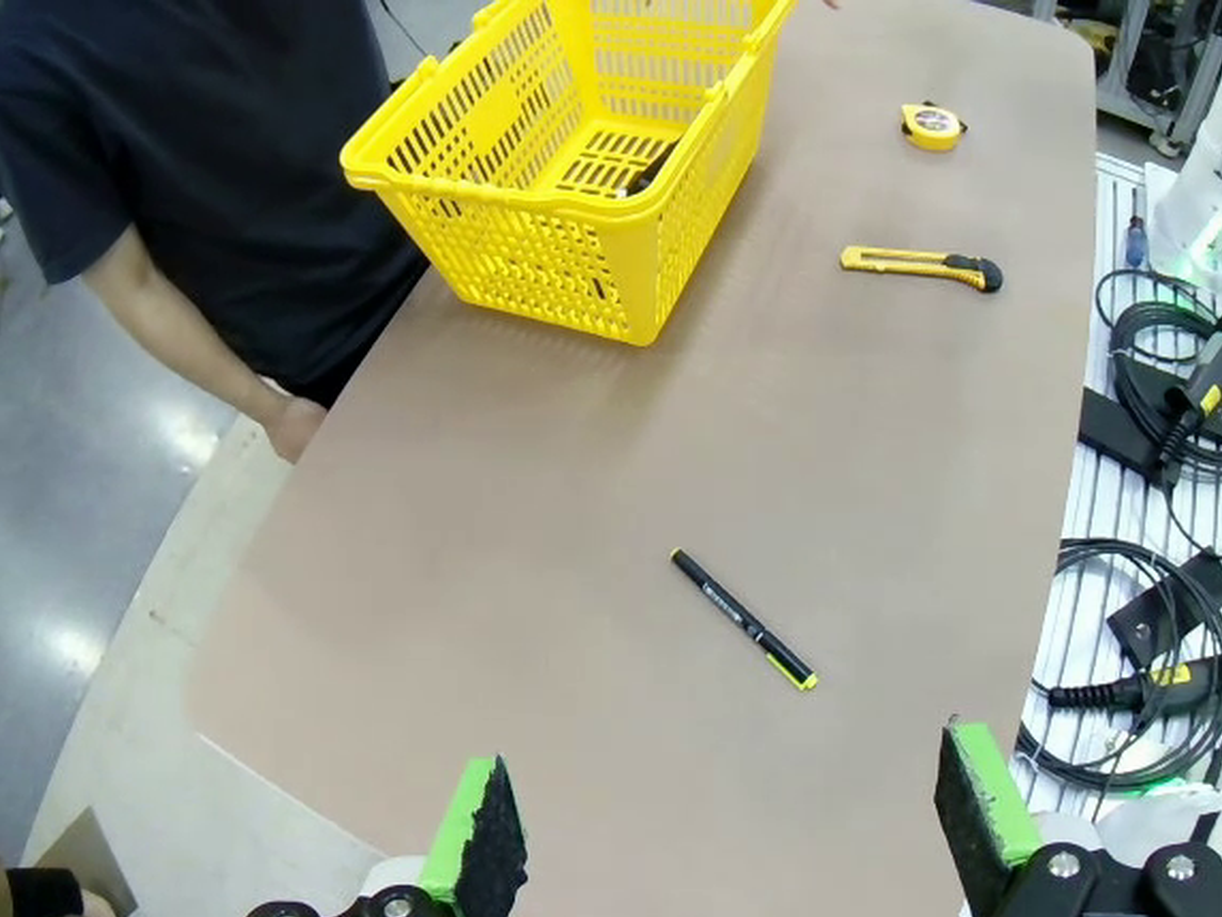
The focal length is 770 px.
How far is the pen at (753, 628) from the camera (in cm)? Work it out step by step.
Actual size ≈ 13.4 cm
Edge pixels: (674, 549), (812, 687)
Apparent size = √((812 - 674)² + (687 - 549)²) = 195 px
Depth = focal length × actual size / apparent size = 770 × 13.4 / 195 = 52.9 cm
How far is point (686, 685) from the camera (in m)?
0.50
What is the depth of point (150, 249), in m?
0.60
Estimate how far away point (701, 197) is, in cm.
56.3
